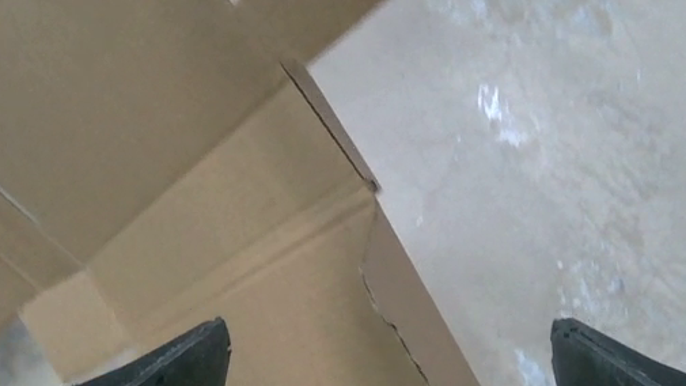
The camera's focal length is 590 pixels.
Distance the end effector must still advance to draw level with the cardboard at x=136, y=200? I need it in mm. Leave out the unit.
92
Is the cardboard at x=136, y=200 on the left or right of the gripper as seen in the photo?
left
